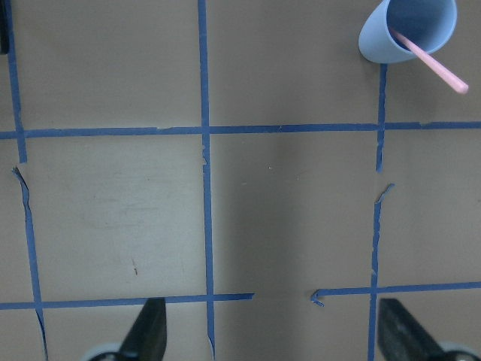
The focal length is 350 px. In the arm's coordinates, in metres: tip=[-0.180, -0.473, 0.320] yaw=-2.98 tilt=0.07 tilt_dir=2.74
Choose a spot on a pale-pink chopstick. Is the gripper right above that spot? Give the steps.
Pale-pink chopstick: at (460, 86)
Spot straight below the gripper: (238, 190)
Offset right in the image: about 0.182 m
Offset up in the image: about 0.117 m
Image right, in the arm's axes = (cos(yaw), sin(yaw)) = (cos(-2.98), sin(-2.98)) = (-0.987, -0.161)
Image up, in the arm's axes = (-sin(yaw), cos(yaw)) = (0.161, -0.987)
Move = offset right * image right + offset up * image up = 0.182 * (-0.987, -0.161) + 0.117 * (0.161, -0.987) = (-0.161, -0.145) m
Goal = tip + move = (-0.180, -0.473) + (-0.161, -0.145) = (-0.341, -0.618) m
Distance to move = sqrt((-0.161)^2 + (-0.145)^2) = 0.217 m
Lined up (within 0.02 m)? 0.217 >= 0.02, so no
